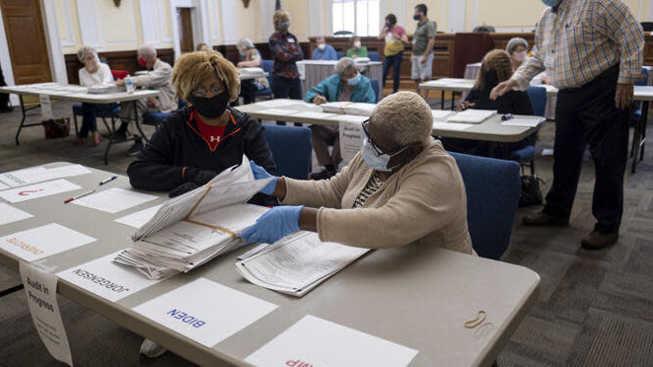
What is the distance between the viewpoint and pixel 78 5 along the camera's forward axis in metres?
9.39

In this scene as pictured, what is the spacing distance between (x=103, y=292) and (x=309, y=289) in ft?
1.47

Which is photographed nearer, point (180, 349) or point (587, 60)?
point (180, 349)

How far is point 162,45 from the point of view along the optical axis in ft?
35.3

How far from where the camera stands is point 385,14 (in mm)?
10602

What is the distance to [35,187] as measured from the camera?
187 centimetres

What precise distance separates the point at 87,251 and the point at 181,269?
34 cm

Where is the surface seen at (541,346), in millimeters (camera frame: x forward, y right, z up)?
(2081, 859, -654)

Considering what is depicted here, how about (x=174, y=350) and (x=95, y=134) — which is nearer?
(x=174, y=350)

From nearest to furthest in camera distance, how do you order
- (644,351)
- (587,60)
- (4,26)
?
(644,351) < (587,60) < (4,26)

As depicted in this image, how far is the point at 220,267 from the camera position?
1.22m

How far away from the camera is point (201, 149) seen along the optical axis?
82.5 inches

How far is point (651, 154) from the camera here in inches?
200

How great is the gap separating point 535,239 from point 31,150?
17.7 feet

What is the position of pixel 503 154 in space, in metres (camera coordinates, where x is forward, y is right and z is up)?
(3.23, 1.10, 0.18)

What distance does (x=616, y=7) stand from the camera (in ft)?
8.49

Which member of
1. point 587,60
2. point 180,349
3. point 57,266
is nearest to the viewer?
point 180,349

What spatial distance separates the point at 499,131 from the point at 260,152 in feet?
5.11

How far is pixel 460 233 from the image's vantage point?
4.49ft

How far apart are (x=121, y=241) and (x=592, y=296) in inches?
84.2

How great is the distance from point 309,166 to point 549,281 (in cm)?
135

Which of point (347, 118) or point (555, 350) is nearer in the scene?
point (555, 350)

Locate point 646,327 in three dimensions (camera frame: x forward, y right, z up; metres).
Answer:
(2.21, 1.36, -0.61)
